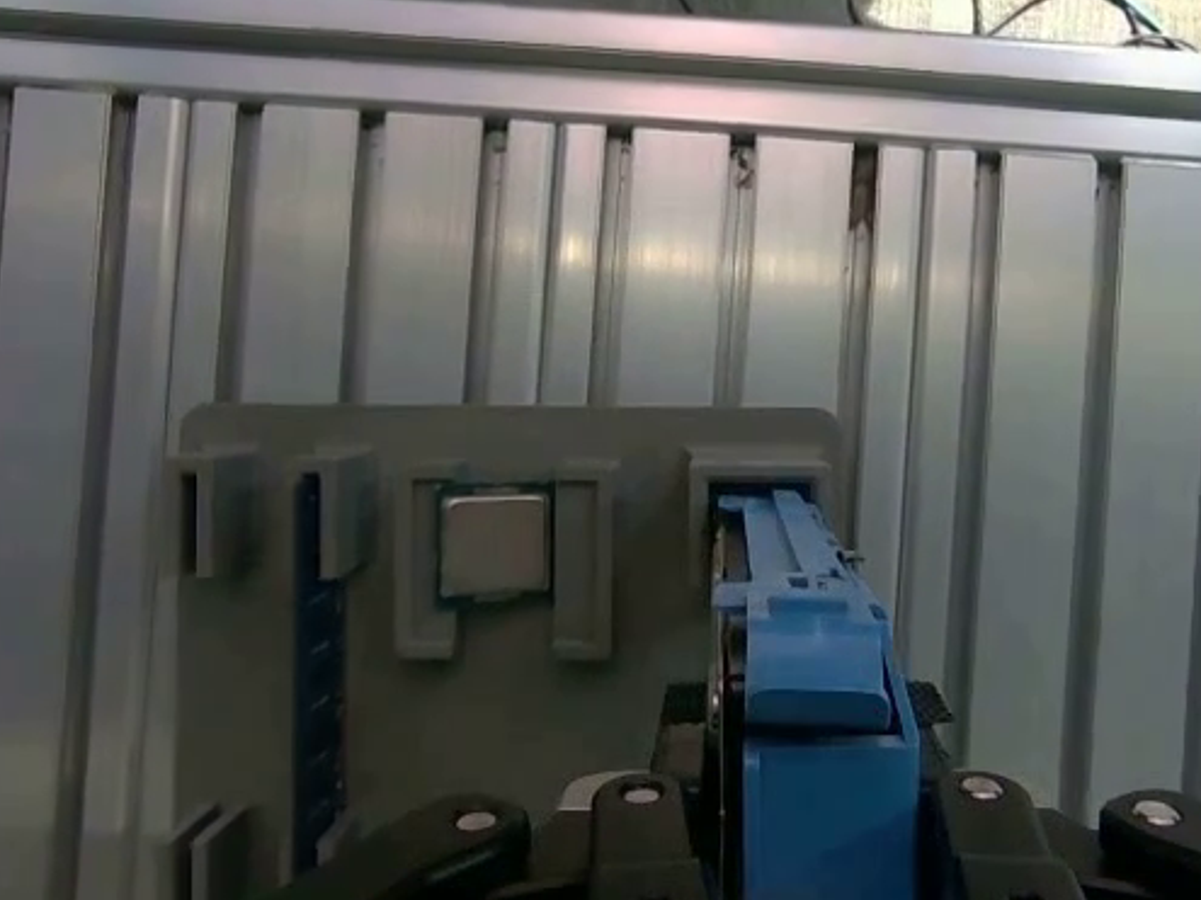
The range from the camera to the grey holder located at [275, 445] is 30 cm.
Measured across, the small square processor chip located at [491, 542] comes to 3 cm.
